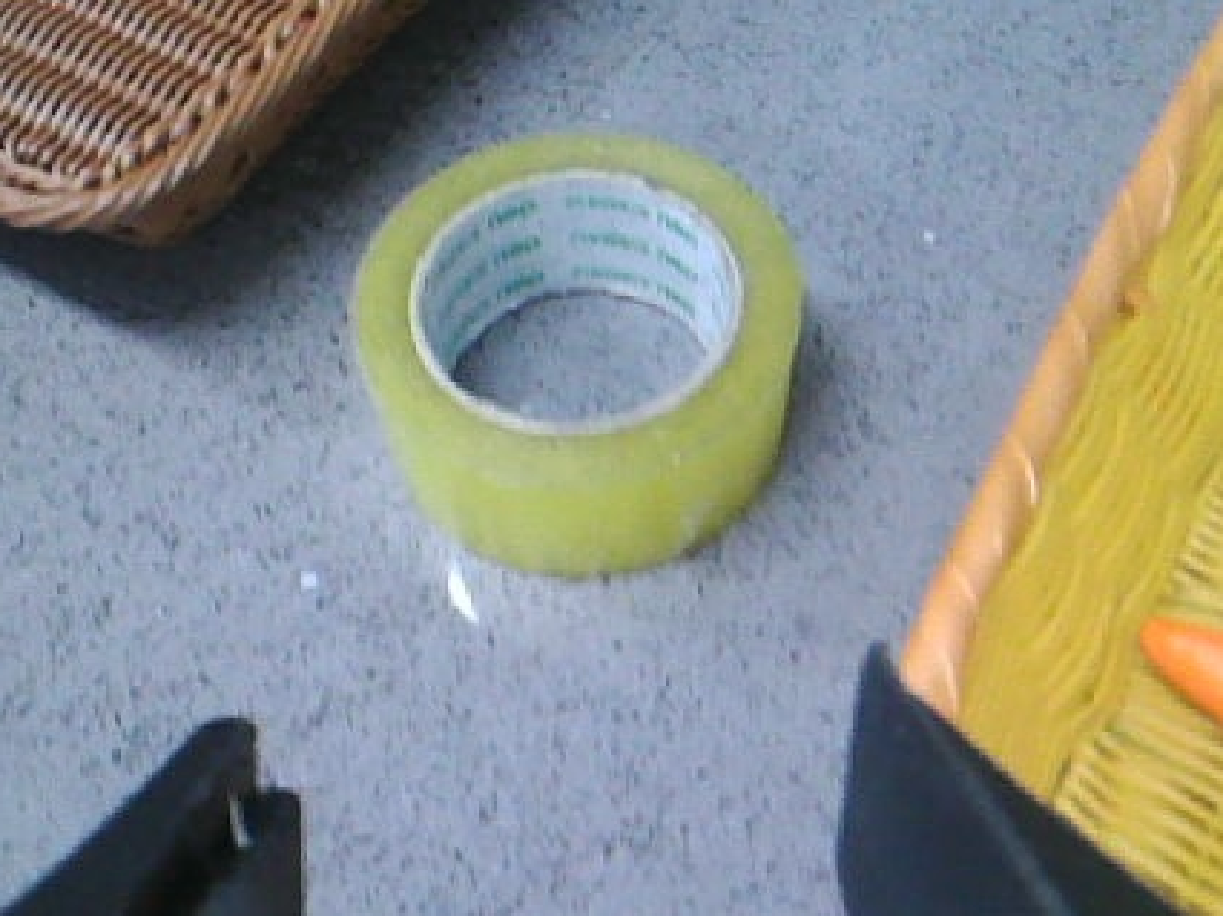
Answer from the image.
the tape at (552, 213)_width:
10 centimeters
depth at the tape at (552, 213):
38 centimeters
